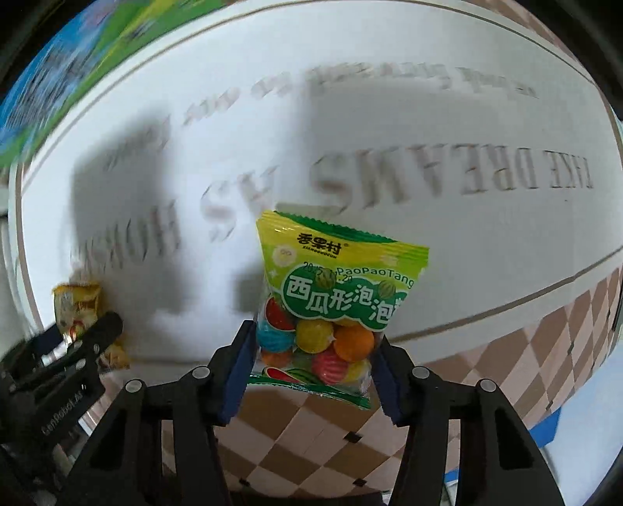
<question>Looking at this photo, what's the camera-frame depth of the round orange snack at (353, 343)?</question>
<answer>Roughly 8.5cm</answer>
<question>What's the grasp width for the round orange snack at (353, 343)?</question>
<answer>Roughly 1.5cm</answer>
